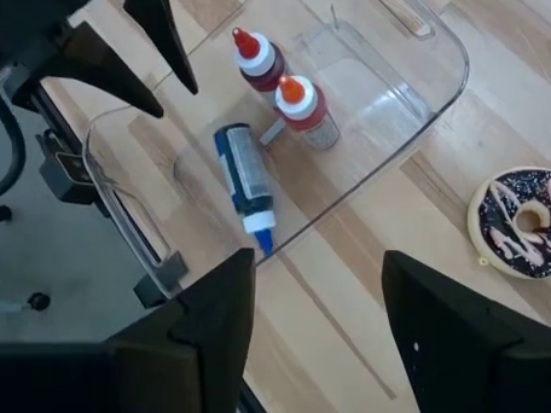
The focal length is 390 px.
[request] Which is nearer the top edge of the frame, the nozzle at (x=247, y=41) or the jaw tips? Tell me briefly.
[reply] The nozzle at (x=247, y=41) is nearer the top of the frame than the jaw tips.
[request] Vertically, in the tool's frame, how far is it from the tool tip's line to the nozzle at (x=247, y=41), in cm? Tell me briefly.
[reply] Estimate: 6.2 cm up.
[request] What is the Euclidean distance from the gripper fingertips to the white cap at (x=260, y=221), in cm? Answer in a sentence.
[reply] I'd put it at 23.2 cm.
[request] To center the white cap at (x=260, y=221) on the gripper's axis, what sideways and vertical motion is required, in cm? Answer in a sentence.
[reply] To center the white cap at (x=260, y=221) on the tool axis, the gripper moves 3.1 cm to the left and 8.2 cm down.
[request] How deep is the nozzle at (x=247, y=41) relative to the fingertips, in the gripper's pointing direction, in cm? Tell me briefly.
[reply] 19.6 cm from the fingertips.
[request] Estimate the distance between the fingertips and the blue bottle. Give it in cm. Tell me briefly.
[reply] Approximately 24.6 cm.
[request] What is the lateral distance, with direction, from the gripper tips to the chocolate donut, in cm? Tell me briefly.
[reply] Roughly 17.0 cm to the right for the chocolate donut.
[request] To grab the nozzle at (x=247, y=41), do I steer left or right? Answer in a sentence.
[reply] I'd say left.
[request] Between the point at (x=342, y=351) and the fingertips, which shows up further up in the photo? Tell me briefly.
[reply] The fingertips are further up in the photo.
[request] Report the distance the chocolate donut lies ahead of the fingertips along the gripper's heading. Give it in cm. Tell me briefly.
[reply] Looks like 15.3 cm.
